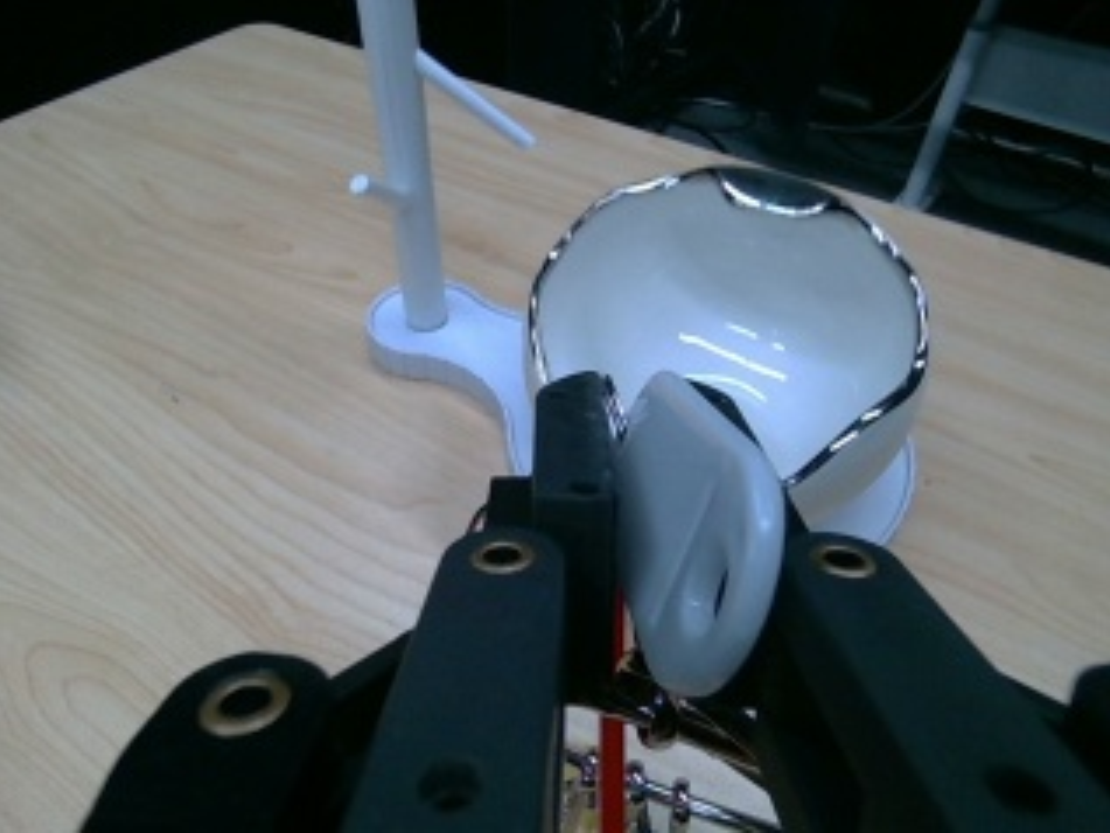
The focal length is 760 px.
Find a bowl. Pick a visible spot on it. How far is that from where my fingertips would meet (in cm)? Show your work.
Where the fingertips would meet: pixel (626, 457), depth ≈ 11.2 cm
Bowl: pixel (719, 278), depth ≈ 28.4 cm
Ahead = object depth - fingertip depth = 28.4 - 11.2 = 17.2 cm
Right of the fingertips ≈ 4.8 cm
Down from the fingertips ≈ -5.7 cm
Straight-line distance = sqrt(ahead^2 + right^2 + down^2) = sqrt(17.2^2 + 4.8^2 + (-5.7)^2) = 18.7 cm
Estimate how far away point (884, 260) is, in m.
0.254
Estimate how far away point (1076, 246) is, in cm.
152.3
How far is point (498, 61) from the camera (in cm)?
167.6
